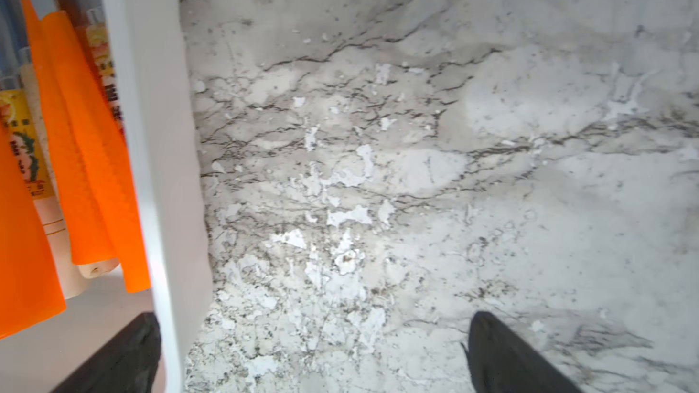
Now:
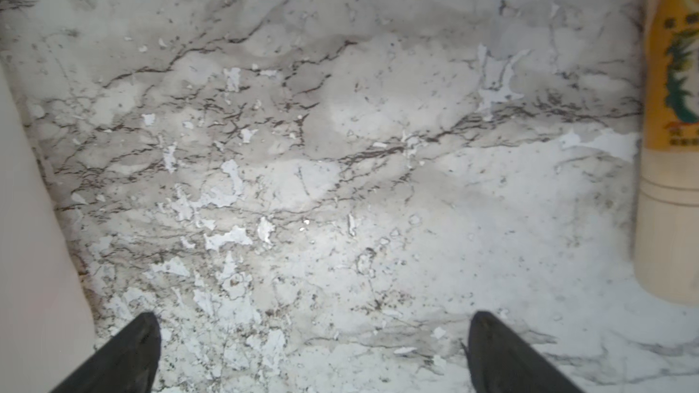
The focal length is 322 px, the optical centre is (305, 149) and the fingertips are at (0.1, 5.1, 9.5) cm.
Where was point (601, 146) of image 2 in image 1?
out of view
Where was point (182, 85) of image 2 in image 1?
[335, 74]
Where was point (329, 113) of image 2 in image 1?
[466, 110]
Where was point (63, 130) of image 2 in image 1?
[218, 104]
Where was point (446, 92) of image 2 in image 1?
[576, 101]
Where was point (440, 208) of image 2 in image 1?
[556, 206]
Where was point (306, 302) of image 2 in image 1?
[413, 284]
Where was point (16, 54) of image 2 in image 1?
[192, 35]
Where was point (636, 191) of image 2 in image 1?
out of view
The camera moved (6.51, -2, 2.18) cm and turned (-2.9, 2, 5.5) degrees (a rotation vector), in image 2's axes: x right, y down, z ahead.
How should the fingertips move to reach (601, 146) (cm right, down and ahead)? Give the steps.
In image 1: out of view, so can't triangulate
Depth by eye ~ 14.1 cm
Right of the camera = (x - centre x) * depth / focal length = (601 - 305) * 14.1 / 322 = 13.0 cm
Down from the camera = (y - centre y) * depth / focal length = (146 - 149) * 14.1 / 322 = -0.1 cm
Offset = (right, down, depth) - fingertips = (13.0, -0.1, 14.1) - (0.1, 5.1, 9.5) = (12.9, -5.2, 4.6) cm
If I closed now, would that point be between the fingertips? no
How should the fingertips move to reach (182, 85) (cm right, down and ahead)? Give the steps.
In image 1: (335, 74)
Lens distortion: small
Without the rotation = (335, 74) rotated by (2.9, -2, -5.5) degrees = (316, 55)
Shift in x = 316 - 182 = 134 px
Pixels from centre = 316 - 305 = 11 px
Depth = (focal length * move right - pixels from centre * move ahead) / shift = (322 * 6.51 - 11 * 2.18) / 134 = (2096.22 - 23.98) / 134 = 2072.24 / 134 = 15.5 cm
Right of the camera ~ -6.0 cm
Down from the camera ~ -2.9 cm
Offset = (right, down, depth) - fingertips = (-6.0, -2.9, 15.5) - (0.1, 5.1, 9.5) = (-6.1, -8.0, 6.0) cm
If I closed now, would that point be between the fingertips? no
